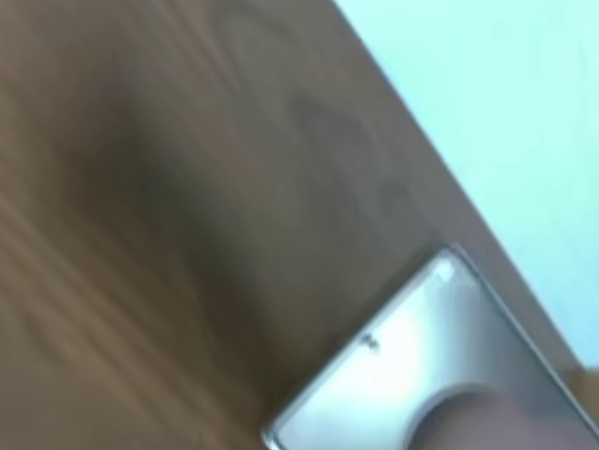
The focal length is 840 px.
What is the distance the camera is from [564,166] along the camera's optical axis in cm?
78.0

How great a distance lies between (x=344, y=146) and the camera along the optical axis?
0.649 metres

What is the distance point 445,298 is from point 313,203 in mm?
370

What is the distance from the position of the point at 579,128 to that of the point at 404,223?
154 mm

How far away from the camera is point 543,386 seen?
0.250 m

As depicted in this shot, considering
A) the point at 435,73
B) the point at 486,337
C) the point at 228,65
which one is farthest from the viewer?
the point at 435,73

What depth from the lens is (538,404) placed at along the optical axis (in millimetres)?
249

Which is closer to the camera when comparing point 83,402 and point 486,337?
point 486,337

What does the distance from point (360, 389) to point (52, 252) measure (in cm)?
21.4

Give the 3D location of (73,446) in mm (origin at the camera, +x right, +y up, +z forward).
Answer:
(-109, -107, 392)

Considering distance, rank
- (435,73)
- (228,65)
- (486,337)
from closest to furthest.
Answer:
(486,337) < (228,65) < (435,73)

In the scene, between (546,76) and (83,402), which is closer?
(83,402)

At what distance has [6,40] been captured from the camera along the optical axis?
37.5 centimetres

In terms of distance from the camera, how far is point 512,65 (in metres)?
0.681

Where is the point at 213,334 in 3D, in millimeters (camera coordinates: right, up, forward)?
(-52, -65, 493)

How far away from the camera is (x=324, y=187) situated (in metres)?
0.618

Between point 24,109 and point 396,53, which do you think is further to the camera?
point 396,53

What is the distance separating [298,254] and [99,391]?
20.9cm

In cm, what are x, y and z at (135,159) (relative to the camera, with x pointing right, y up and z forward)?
(-8.9, 3.6, 44.8)

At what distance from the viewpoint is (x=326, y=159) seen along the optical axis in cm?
62.4

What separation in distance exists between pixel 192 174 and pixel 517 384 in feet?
0.919

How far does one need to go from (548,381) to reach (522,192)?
0.594m

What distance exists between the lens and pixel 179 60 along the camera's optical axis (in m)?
0.487
